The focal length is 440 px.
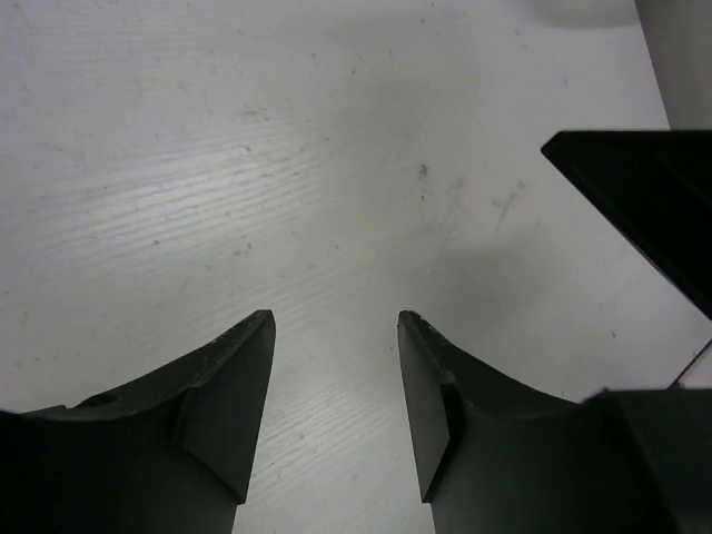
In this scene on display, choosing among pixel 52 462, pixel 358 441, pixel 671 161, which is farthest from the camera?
pixel 358 441

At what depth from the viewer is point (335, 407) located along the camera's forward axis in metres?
0.236

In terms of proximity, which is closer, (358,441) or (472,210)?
(358,441)

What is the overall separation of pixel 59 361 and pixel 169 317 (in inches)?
1.78

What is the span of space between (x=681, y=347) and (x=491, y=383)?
1.610 ft

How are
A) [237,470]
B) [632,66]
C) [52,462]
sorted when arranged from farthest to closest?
[632,66] > [237,470] > [52,462]

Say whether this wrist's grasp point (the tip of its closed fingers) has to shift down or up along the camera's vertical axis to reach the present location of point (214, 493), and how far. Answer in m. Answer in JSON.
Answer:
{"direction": "down", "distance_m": 0.030}

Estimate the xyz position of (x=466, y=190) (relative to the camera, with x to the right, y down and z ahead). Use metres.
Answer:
(0.083, -0.058, 0.304)

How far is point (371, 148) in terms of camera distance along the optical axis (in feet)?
0.868

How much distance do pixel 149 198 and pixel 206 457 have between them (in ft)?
0.481

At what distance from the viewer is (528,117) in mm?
350

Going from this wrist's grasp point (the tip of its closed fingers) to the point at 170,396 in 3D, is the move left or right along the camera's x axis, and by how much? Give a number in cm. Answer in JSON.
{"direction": "left", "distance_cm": 2.7}

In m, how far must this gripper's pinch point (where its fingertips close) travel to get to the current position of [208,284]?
0.085

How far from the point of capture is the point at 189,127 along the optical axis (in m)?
0.210

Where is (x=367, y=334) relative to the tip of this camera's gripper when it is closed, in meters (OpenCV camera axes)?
(0.016, 0.019, 0.102)

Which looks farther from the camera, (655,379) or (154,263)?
(655,379)

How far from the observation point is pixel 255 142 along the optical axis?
226 millimetres

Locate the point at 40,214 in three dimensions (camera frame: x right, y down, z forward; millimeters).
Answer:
(-126, -24, 176)

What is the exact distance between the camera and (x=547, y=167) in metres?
0.356

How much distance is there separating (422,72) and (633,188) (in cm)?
18.4

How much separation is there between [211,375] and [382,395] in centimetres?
17.7

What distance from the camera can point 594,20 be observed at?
420 mm

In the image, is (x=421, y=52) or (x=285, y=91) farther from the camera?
(x=421, y=52)

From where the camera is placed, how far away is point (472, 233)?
0.993ft

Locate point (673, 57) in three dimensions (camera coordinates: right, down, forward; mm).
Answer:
(375, -249, 495)

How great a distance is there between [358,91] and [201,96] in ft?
0.316

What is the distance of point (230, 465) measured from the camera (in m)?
0.102
